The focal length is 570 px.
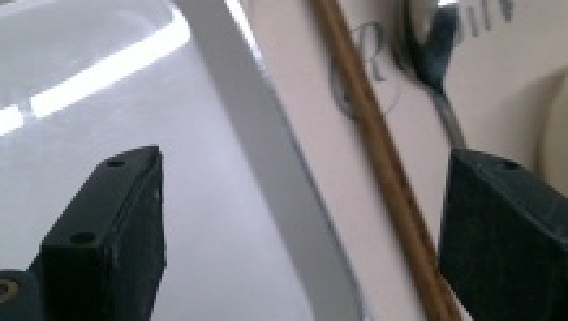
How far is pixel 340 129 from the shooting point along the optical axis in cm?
19.0

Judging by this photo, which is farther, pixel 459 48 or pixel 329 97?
pixel 459 48

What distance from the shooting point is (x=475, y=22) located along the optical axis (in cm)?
22.7

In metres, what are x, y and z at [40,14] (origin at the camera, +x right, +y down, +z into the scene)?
(-0.068, -0.040, 0.154)

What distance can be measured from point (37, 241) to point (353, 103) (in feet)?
0.350

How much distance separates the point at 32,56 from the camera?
0.151 metres

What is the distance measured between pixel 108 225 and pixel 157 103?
94mm

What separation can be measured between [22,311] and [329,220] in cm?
11.6

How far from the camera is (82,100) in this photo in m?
0.155

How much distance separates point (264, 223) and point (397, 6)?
8.5 centimetres

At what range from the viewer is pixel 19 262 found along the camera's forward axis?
0.142 meters

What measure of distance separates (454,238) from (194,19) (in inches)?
4.22

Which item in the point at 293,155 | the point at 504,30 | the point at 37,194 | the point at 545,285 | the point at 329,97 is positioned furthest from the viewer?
the point at 504,30

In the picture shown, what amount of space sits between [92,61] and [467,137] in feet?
0.451

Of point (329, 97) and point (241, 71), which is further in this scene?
point (329, 97)

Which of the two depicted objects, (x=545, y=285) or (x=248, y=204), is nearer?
(x=545, y=285)

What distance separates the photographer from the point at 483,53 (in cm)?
22.7

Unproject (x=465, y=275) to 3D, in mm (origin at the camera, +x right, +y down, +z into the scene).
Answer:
(30, 19, 96)

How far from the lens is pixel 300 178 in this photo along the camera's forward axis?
0.551 ft

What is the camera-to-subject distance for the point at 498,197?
0.284 feet

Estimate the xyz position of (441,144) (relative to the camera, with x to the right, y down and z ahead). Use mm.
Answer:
(57, -5, 210)

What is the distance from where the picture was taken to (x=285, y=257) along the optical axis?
0.176m

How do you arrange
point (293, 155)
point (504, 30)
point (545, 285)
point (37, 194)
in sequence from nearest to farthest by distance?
point (545, 285) → point (37, 194) → point (293, 155) → point (504, 30)
